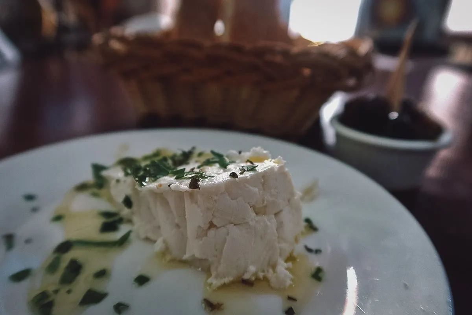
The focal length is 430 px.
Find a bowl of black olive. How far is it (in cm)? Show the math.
Location: (386, 139)
Endpoints: (322, 117), (434, 153)
Span in the image = sqrt((434 - 322)^2 + (153 - 117)^2) = 118 px
True span: about 7.0 cm
Distance = focal length * true span / span in the image = 430 * 7.0 / 118 = 25.5 cm
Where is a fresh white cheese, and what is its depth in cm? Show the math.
Location: (222, 217)
Endpoints: (113, 197), (301, 230)
Span in the image = sqrt((301 - 113)^2 + (230 - 197)^2) = 191 px
True span: about 8.6 cm
Distance = focal length * true span / span in the image = 430 * 8.6 / 191 = 19.4 cm
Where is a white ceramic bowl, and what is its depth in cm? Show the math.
Location: (385, 154)
Endpoints: (325, 142), (428, 163)
Span in the image = sqrt((428 - 325)^2 + (163 - 142)^2) = 105 px
True span: about 6.1 cm
Distance = focal length * true span / span in the image = 430 * 6.1 / 105 = 25.0 cm
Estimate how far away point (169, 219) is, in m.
0.203
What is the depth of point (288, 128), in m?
0.310
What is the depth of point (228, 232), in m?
0.190
